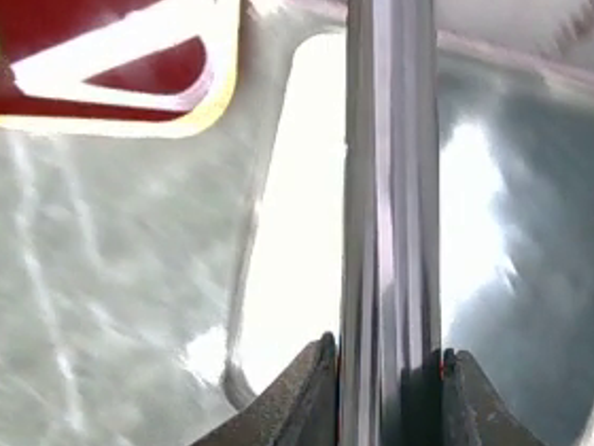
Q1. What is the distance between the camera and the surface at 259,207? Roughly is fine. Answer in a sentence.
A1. The surface at 259,207 has a depth from the camera of 38 cm.

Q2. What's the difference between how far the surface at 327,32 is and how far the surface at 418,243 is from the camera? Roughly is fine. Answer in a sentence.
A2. The distance from the camera to the surface at 327,32 minus the distance to the surface at 418,243 comes out to 21 cm.

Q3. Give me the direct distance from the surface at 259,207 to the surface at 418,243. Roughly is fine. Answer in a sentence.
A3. The distance separating the surface at 259,207 and the surface at 418,243 is roughly 23 cm.

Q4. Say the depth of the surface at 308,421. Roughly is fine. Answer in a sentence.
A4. The camera is separated from the surface at 308,421 by 10 cm.

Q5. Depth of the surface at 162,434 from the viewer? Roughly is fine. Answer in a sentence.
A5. Seen from the camera, the surface at 162,434 lies at a depth of 42 cm.

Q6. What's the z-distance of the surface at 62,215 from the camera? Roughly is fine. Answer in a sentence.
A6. The camera is separated from the surface at 62,215 by 40 cm.

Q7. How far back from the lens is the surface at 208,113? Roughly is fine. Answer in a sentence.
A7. Along the camera's viewing axis, the surface at 208,113 is 38 cm out.

